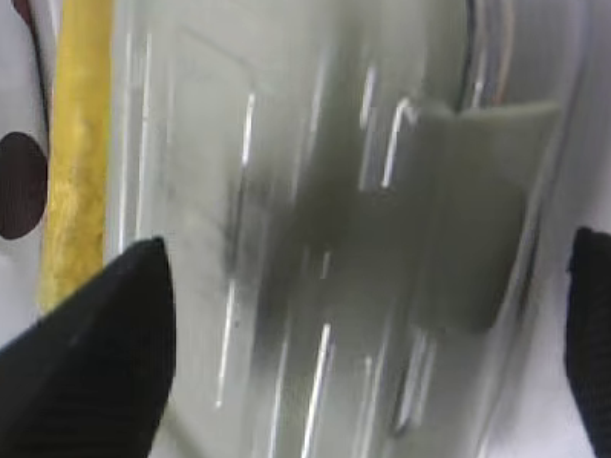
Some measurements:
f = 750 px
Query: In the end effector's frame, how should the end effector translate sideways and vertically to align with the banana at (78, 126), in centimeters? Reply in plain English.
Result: To center the banana at (78, 126) on the tool axis, the gripper moves 10.1 centimeters to the left and 3.8 centimeters down.
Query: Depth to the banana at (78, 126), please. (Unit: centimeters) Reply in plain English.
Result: Relative to the camera, the banana at (78, 126) sits at a depth of 26.9 centimeters.
